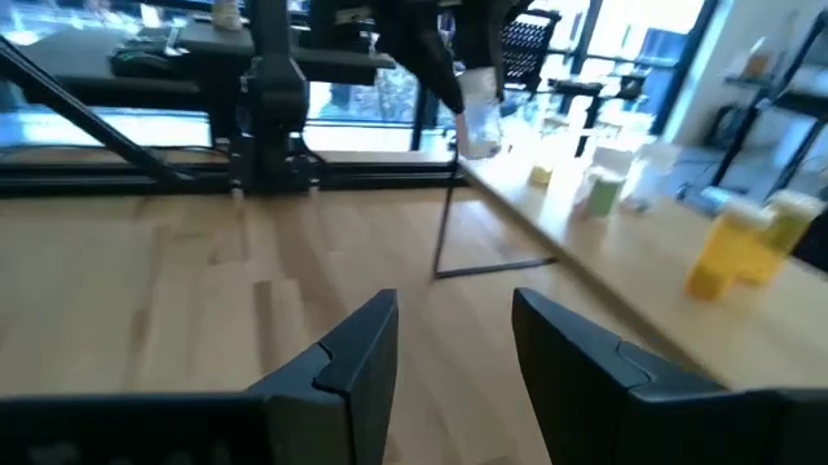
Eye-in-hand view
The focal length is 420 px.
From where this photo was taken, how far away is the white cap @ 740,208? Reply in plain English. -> From the viewpoint of this photo, the white cap @ 740,208 is 239 mm away.
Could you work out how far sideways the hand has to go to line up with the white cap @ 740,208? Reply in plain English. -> In the left-right direction, the white cap @ 740,208 is displaced from the claw by 172 mm right.
